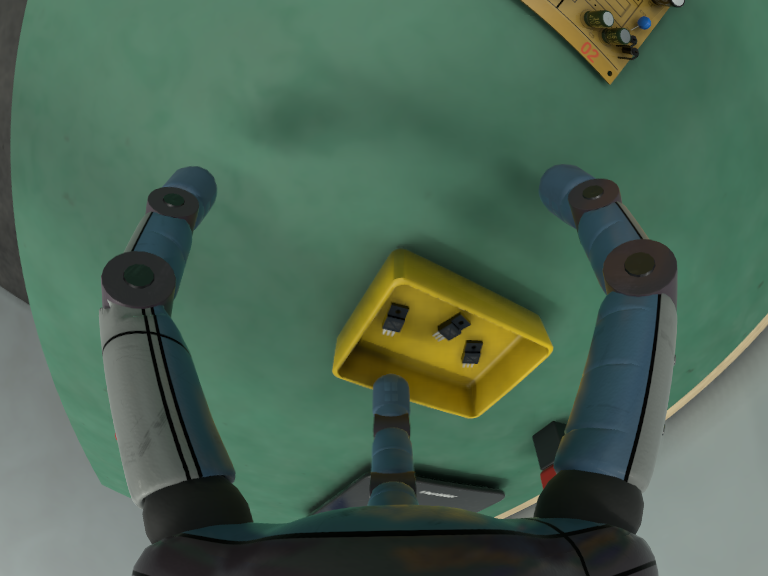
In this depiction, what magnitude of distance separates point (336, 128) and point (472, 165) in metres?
0.061

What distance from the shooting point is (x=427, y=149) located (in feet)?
0.481

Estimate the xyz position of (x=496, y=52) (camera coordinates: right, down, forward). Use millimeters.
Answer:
(45, -94, 120)

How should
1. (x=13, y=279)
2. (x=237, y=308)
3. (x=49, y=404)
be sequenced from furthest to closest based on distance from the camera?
(x=13, y=279), (x=49, y=404), (x=237, y=308)

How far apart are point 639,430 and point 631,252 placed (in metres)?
0.041

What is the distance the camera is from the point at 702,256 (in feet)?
0.567

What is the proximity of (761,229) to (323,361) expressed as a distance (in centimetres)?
32.7

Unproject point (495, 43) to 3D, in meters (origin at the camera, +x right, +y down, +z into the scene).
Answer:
(0.044, -0.097, 0.118)

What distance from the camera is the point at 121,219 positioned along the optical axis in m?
0.164

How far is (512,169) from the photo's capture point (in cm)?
15.1

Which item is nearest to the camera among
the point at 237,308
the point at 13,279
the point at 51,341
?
the point at 237,308

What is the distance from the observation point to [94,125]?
0.131 meters

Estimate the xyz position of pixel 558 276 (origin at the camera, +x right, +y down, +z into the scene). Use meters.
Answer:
(0.096, -0.006, 0.185)

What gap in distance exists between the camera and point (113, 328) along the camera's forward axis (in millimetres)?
57

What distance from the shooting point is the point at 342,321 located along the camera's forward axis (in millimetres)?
205

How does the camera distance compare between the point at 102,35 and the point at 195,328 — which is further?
the point at 195,328

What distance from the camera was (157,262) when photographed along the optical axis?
0.236 ft

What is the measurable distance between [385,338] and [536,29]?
6.91 inches

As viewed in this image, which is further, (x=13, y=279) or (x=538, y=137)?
(x=13, y=279)

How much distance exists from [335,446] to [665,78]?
0.344m

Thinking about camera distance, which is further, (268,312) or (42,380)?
(42,380)

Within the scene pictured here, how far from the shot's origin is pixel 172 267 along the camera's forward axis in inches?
3.02

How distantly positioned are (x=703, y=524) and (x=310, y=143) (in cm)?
45.1
